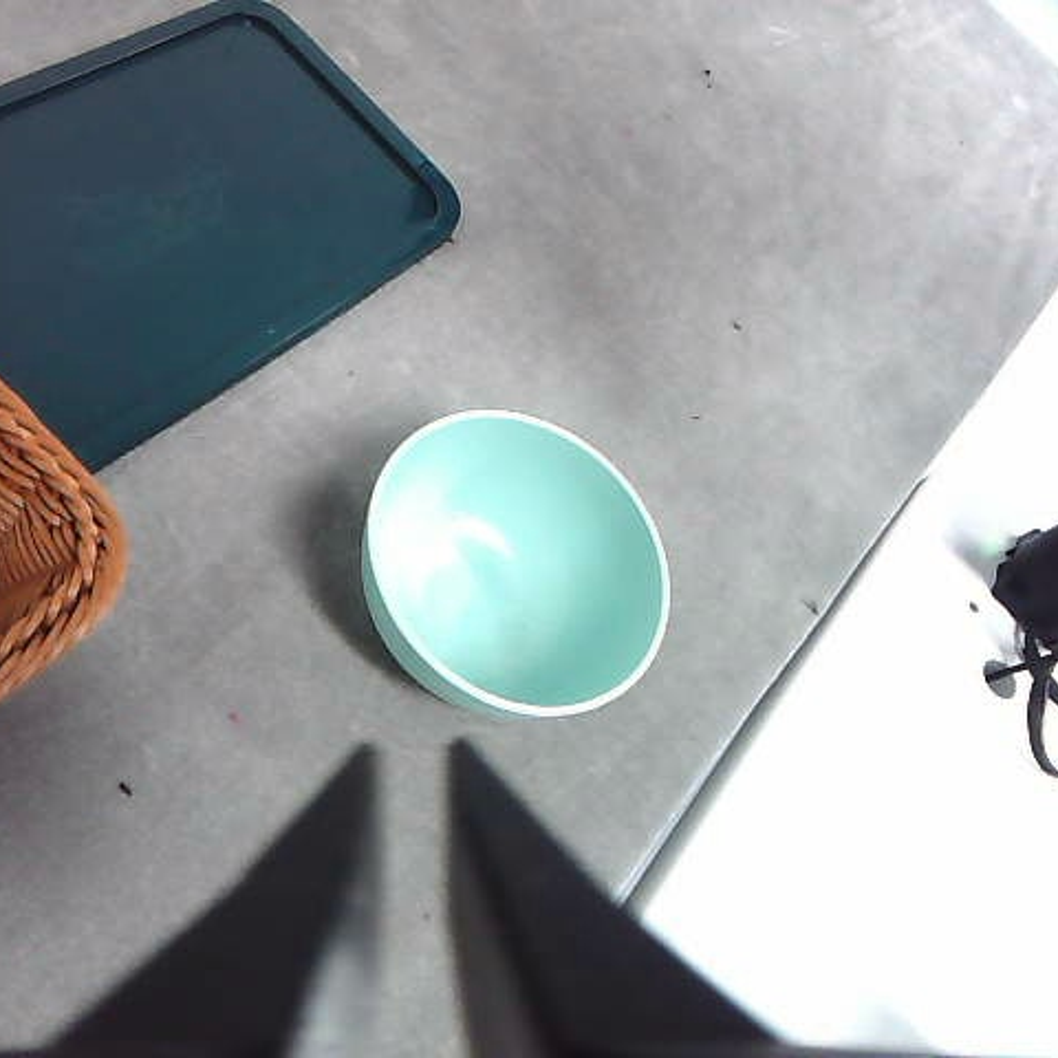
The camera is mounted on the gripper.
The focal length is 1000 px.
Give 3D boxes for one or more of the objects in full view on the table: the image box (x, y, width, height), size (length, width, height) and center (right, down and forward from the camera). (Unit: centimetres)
1. mint green bowl: [361, 410, 309, 306], [12.0, 12.0, 4.5], [-1.3, 1.7, 39.6] cm

